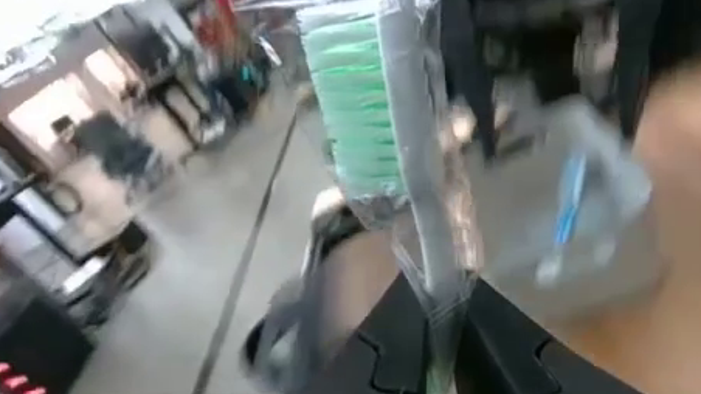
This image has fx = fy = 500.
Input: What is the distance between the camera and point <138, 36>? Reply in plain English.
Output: Along the camera's viewing axis, point <138, 36> is 4.87 m out.
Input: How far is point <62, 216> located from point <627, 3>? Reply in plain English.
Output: distance from point <62, 216> to point <627, 3> is roughly 4.69 m
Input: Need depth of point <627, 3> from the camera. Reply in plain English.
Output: The image puts point <627, 3> at a depth of 0.18 m.
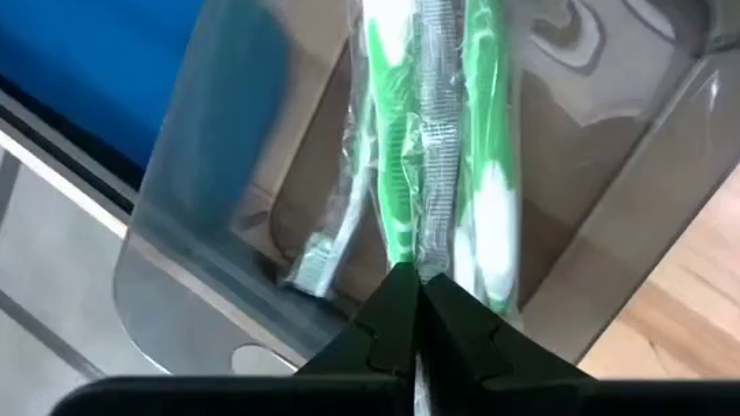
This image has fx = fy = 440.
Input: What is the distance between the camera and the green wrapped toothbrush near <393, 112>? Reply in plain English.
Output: Along the camera's viewing axis, the green wrapped toothbrush near <393, 112> is 0.12 m out.
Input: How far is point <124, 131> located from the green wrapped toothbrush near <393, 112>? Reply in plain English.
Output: distance from point <124, 131> to the green wrapped toothbrush near <393, 112> is roughly 0.17 m
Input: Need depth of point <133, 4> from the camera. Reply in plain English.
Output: The image puts point <133, 4> at a depth of 0.21 m.
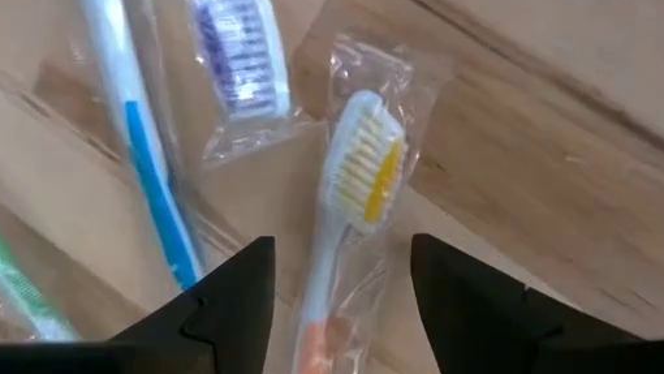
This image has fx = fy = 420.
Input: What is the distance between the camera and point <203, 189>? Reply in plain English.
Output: Along the camera's viewing axis, point <203, 189> is 0.12 m out.
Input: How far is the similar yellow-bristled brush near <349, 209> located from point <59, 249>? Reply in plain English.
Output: distance from the similar yellow-bristled brush near <349, 209> to point <59, 249> is roughly 0.10 m
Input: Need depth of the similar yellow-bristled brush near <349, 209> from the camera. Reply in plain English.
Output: The image puts the similar yellow-bristled brush near <349, 209> at a depth of 0.10 m.
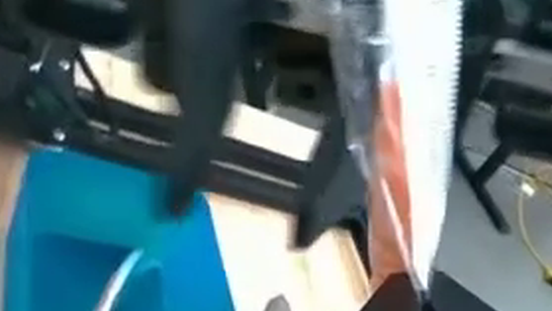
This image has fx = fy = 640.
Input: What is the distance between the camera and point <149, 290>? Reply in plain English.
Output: Along the camera's viewing axis, point <149, 290> is 0.48 m out.
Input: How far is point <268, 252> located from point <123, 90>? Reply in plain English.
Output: distance from point <268, 252> to point <123, 90> is roughly 0.23 m
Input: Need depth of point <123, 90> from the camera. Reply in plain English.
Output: The image puts point <123, 90> at a depth of 0.68 m.
